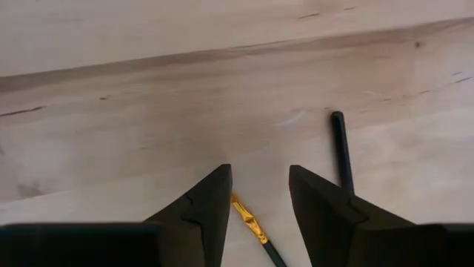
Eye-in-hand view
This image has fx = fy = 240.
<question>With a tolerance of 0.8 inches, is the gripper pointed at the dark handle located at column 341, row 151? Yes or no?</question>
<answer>no</answer>
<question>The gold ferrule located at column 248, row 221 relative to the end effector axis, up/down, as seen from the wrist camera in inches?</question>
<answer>down by 0.8 inches</answer>
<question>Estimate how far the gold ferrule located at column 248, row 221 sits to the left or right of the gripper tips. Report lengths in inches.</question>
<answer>left by 0.2 inches</answer>
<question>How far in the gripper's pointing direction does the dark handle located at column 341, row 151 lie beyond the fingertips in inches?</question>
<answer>0.4 inches</answer>
